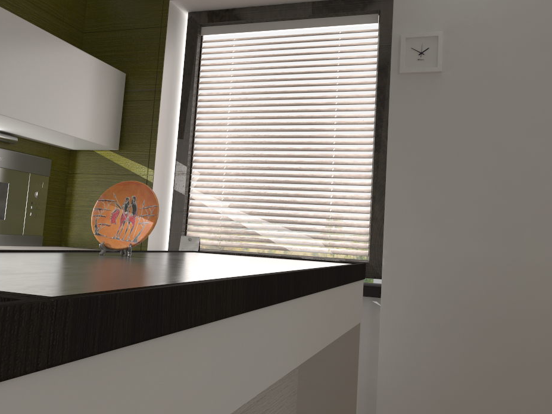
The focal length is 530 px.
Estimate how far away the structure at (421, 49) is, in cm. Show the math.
Edges: (400, 52), (442, 52)
Real size ≈ 18.8 cm
Size in pixels = 442 − 400 = 42 px
Depth = focal length × real size ÷ size in pixels = 530 × 18.8 ÷ 42 = 237.2 cm
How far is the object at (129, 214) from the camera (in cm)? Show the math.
Edges: (126, 180), (126, 256)
Real size ≈ 19.0 cm
Size in pixels = 256 − 180 = 76 px
Depth = focal length × real size ÷ size in pixels = 530 × 19.0 ÷ 76 = 132.5 cm
